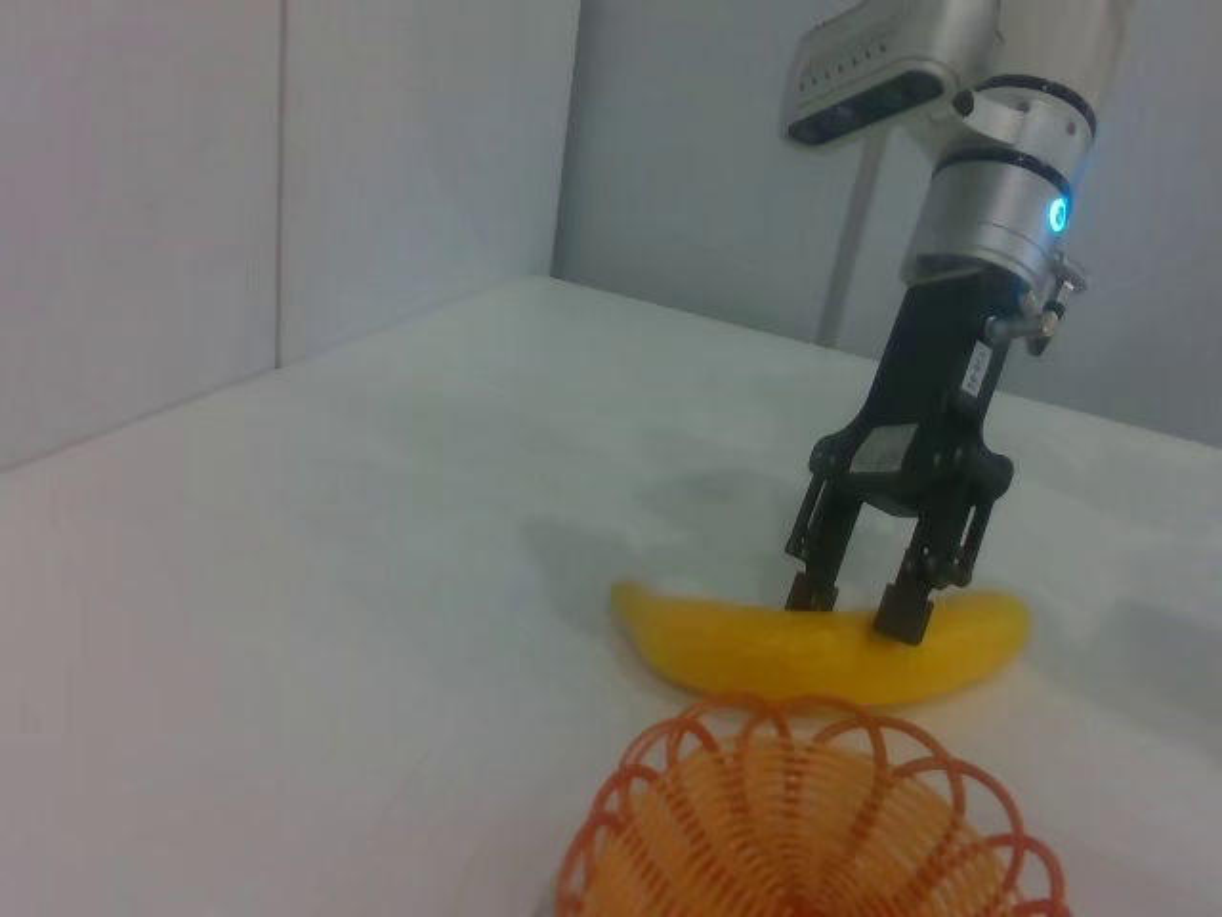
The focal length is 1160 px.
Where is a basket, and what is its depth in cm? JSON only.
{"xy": [749, 807], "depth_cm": 36.4}
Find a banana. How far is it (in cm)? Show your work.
Pixel: (715, 648)
Edge pixels: (633, 641), (1019, 652)
Size in the image = √((1019 - 633)² + (652 - 641)²) = 386 px
Actual size ≈ 16.3 cm
Depth = focal length × actual size / size in the image = 1160 × 16.3 / 386 = 49.0 cm
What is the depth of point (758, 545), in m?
0.576
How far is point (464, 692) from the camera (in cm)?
43.3
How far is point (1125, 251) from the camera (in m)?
0.827
